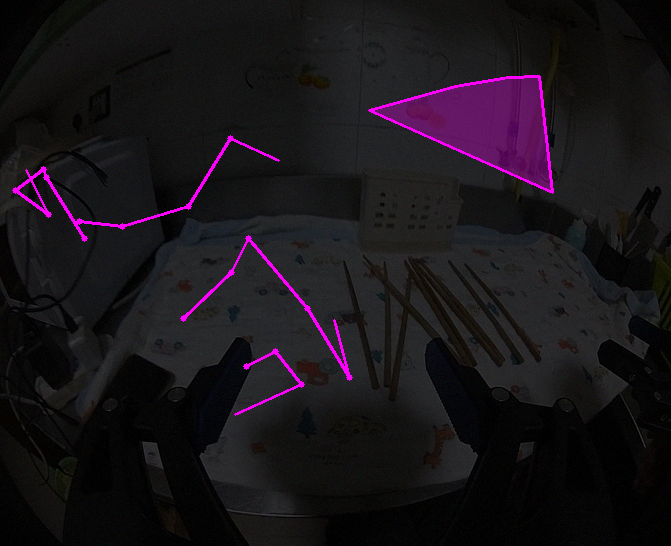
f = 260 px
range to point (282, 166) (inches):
20
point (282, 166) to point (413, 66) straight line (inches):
14
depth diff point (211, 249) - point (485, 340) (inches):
7
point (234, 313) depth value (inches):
13
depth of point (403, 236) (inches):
18
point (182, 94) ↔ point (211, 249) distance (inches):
14
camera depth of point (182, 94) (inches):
15
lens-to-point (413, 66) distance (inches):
16
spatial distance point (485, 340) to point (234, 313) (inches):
13
